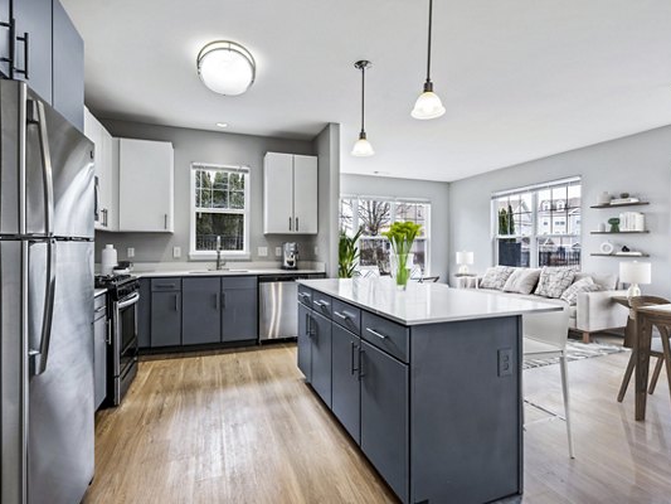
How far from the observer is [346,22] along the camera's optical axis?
2433 millimetres

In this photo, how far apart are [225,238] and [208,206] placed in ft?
1.53

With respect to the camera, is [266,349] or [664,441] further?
[266,349]

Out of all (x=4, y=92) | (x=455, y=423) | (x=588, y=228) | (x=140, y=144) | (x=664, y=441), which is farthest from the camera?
(x=588, y=228)

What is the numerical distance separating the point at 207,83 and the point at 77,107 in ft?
3.12

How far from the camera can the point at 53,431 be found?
138 centimetres

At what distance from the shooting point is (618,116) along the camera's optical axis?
13.4ft

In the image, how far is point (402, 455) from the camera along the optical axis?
1.56 meters

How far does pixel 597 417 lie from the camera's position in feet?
8.12

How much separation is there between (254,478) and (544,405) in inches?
82.1

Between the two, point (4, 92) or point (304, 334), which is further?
point (304, 334)

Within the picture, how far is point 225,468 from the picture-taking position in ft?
6.47

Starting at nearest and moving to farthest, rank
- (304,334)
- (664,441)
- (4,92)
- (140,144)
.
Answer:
(4,92), (664,441), (304,334), (140,144)

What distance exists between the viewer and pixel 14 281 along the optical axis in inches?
45.9

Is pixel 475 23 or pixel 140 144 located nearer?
pixel 475 23

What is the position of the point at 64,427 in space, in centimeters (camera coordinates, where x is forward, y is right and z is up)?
(147, -106, -69)

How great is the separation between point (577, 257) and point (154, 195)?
593 cm

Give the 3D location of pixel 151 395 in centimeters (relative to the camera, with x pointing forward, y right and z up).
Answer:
(295, -145, -113)

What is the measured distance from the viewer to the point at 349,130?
4.61m

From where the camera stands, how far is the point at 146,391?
9.95ft

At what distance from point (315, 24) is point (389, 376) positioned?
225cm

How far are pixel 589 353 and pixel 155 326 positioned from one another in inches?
185

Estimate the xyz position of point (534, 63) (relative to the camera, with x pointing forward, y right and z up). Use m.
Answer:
(2.93, 1.58, 1.50)
